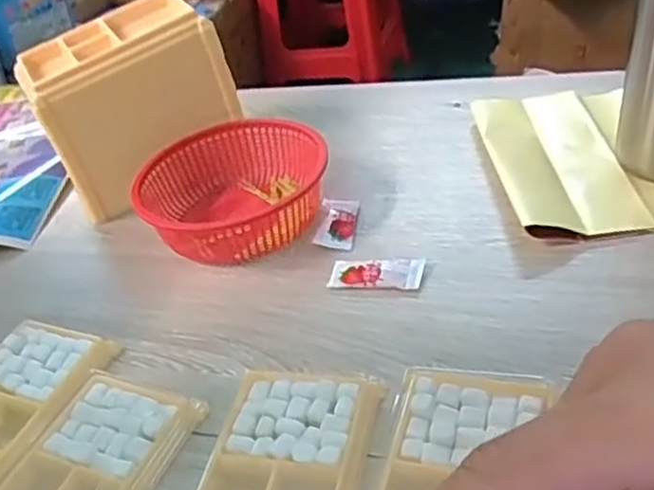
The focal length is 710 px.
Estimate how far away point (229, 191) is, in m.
0.487
